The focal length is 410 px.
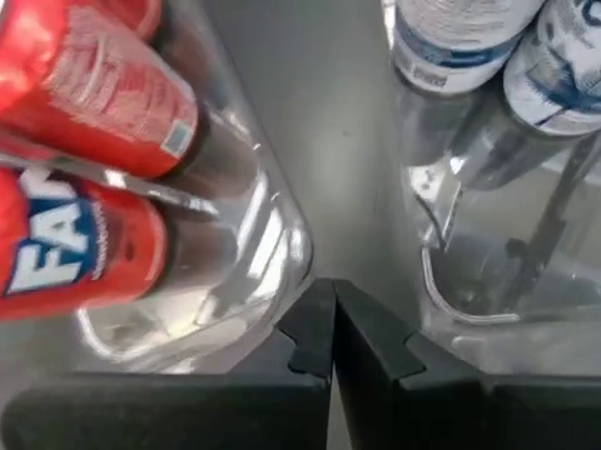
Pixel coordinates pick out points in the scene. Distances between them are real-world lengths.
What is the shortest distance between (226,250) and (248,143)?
0.063 metres

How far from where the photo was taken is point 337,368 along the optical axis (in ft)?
0.303

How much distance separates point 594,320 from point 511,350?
0.039m

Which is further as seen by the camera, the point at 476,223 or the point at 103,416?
the point at 476,223

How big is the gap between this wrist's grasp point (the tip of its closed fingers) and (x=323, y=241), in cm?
11.2

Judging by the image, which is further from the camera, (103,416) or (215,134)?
(215,134)

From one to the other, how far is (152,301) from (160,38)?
162 mm

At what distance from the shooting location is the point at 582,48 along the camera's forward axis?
0.139 m

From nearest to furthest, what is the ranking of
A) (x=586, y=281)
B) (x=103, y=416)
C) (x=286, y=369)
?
(x=103, y=416) → (x=286, y=369) → (x=586, y=281)

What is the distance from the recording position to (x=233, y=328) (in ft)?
0.743

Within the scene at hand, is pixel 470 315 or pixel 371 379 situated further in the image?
pixel 470 315

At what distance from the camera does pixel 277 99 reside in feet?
0.762

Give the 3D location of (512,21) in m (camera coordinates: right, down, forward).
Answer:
(0.074, -0.071, 0.143)

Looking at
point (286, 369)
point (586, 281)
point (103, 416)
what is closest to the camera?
point (103, 416)

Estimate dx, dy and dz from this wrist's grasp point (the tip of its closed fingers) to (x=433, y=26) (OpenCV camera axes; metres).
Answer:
(0.043, -0.097, 0.048)

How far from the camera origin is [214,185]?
0.772 feet

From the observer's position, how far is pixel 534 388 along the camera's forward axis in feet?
0.119

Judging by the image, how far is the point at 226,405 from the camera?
3.4cm

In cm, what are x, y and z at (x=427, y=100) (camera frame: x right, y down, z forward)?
(6.7, -6.6, 21.6)

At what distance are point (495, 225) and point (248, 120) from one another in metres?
0.145

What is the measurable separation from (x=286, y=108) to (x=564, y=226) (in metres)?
0.156

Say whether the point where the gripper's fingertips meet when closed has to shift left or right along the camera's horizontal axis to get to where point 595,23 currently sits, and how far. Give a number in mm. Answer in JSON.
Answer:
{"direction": "right", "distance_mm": 85}

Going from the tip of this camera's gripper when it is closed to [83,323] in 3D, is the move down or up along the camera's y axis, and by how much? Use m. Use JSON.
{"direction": "down", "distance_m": 0.040}

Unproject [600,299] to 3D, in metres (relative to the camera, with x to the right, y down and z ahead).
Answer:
(0.141, 0.035, 0.191)

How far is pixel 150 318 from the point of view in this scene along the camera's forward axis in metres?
0.236

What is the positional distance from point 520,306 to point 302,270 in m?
0.110

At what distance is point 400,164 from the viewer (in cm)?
21.7
